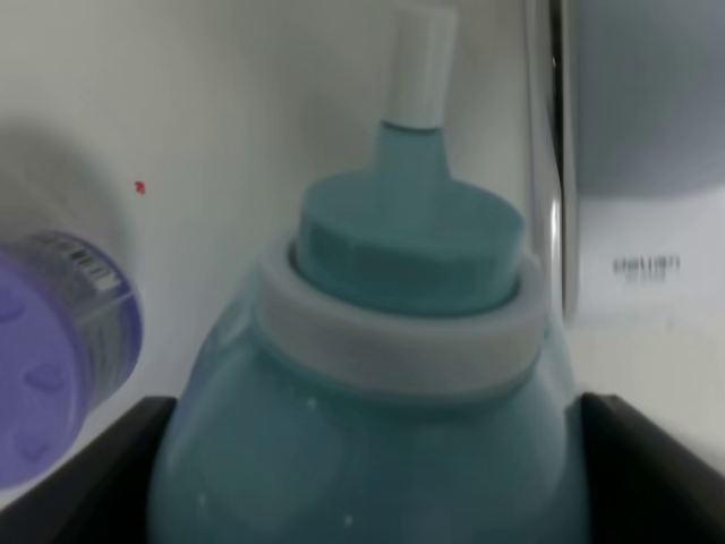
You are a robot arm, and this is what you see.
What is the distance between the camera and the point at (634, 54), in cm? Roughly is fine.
About 21 centimeters.
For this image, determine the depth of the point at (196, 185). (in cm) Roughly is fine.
Estimated at 24 centimeters.
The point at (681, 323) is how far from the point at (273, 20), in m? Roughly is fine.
It's about 0.16 meters.
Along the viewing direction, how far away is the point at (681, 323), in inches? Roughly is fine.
That's 9 inches.
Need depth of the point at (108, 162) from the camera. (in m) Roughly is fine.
I'd estimate 0.24 meters.
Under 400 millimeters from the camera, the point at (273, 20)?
Yes
